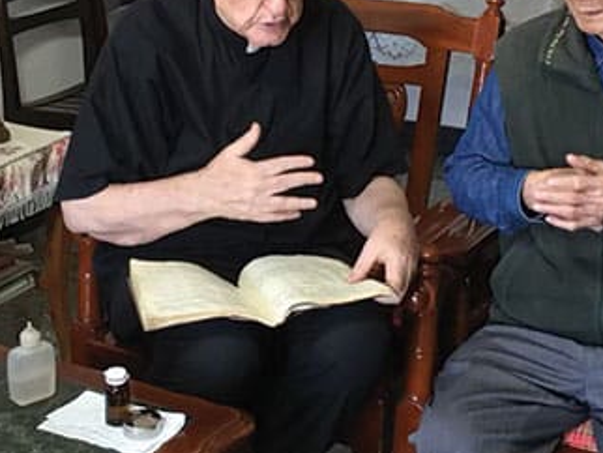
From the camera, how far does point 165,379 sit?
1780 millimetres

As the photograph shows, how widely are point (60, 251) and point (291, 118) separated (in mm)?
878

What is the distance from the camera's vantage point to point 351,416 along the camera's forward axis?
186cm

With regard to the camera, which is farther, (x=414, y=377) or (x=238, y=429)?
(x=414, y=377)

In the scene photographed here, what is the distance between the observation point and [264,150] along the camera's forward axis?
185 centimetres

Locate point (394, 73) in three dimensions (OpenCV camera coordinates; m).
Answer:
(0.17, -0.28, 2.32)

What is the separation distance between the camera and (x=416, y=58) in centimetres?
353

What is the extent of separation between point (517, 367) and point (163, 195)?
1.82 ft

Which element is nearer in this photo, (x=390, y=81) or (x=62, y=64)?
(x=390, y=81)

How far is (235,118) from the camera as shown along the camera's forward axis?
1832mm

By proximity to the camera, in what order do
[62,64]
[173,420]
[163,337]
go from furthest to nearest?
1. [62,64]
2. [163,337]
3. [173,420]

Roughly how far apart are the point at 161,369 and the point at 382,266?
350 millimetres

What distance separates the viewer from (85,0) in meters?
3.57

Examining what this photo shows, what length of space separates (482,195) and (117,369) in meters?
0.58

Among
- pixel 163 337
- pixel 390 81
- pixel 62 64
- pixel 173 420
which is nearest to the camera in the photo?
pixel 173 420

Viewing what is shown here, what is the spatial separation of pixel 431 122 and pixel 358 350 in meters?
0.58

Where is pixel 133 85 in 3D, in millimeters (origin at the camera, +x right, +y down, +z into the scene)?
(-243, -205, 1800)

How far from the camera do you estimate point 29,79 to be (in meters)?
3.58

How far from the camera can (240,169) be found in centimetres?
173

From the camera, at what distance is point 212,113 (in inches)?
72.2

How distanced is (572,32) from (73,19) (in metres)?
2.24

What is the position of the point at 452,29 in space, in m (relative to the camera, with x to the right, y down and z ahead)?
(0.26, -0.35, 2.19)
